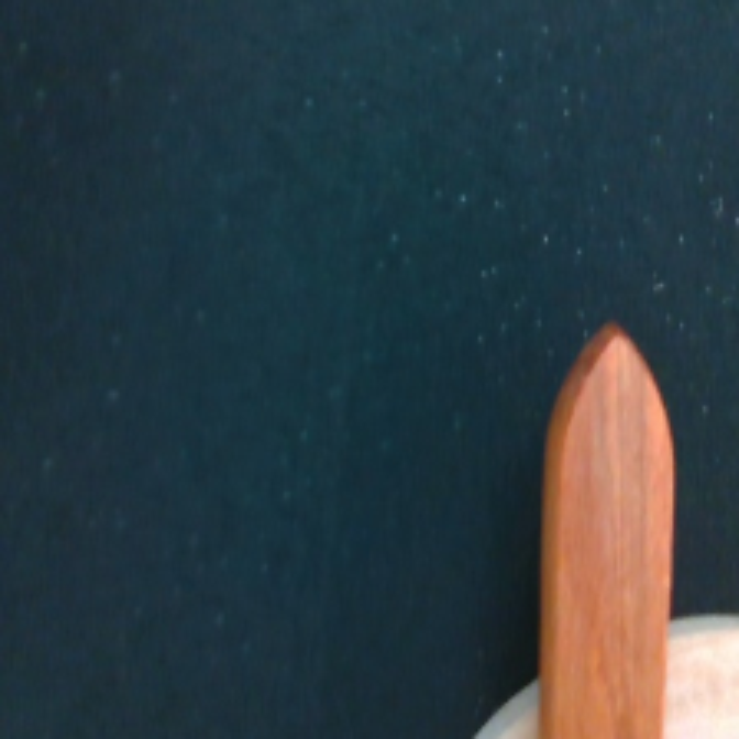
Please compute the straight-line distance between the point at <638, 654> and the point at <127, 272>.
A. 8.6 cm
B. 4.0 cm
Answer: A. 8.6 cm
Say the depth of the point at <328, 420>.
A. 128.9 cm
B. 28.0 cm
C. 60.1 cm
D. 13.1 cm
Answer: D. 13.1 cm
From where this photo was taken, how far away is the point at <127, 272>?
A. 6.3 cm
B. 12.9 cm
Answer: B. 12.9 cm
